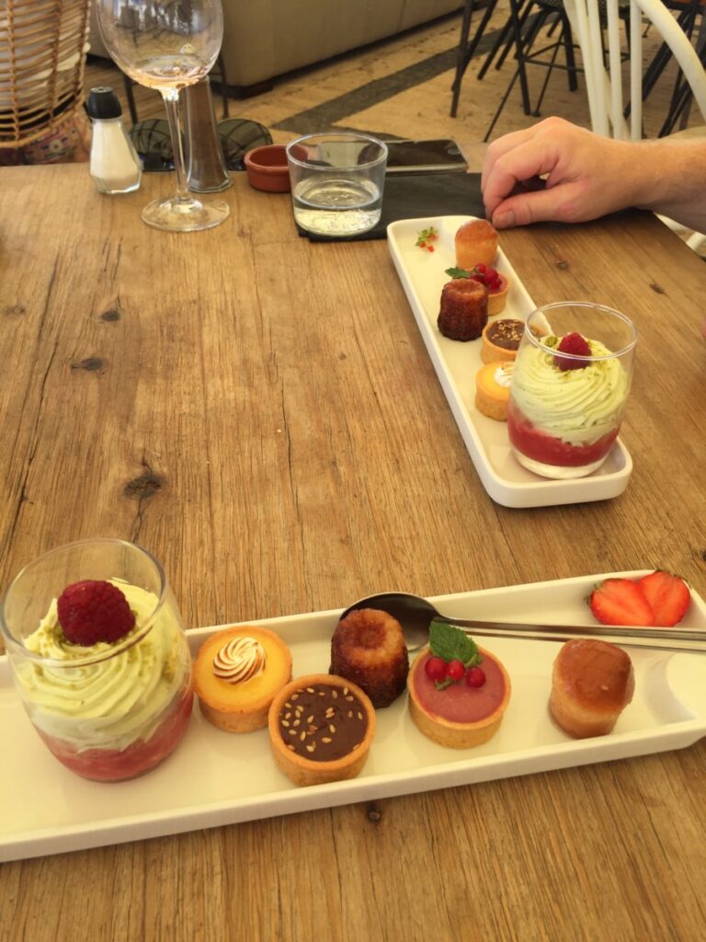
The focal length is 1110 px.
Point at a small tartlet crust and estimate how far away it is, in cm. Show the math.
Pixel: (309, 766)
Edges: (313, 784), (325, 673)
Apparent span = √((325 - 313)² + (784 - 673)²) = 112 px
Physical span ≈ 4.7 cm
Distance from the camera = focal length · physical span / apparent span = 1110 · 4.7 / 112 = 46.6 cm
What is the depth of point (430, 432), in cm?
65.5
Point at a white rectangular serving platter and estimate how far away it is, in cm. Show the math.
Pixel: (469, 362)
Edges: (398, 222), (556, 501)
Apparent span = √((556 - 398)² + (501 - 222)²) = 321 px
Physical span ≈ 19.6 cm
Distance from the camera = focal length · physical span / apparent span = 1110 · 19.6 / 321 = 67.8 cm
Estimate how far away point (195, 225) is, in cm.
86.1
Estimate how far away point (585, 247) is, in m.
0.84
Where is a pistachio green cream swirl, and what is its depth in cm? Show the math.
Pixel: (105, 682)
Edges: (29, 710), (184, 646)
Apparent span = √((184 - 29)² + (710 - 646)²) = 168 px
Physical span ≈ 6.7 cm
Distance from the camera = focal length · physical span / apparent span = 1110 · 6.7 / 168 = 44.3 cm
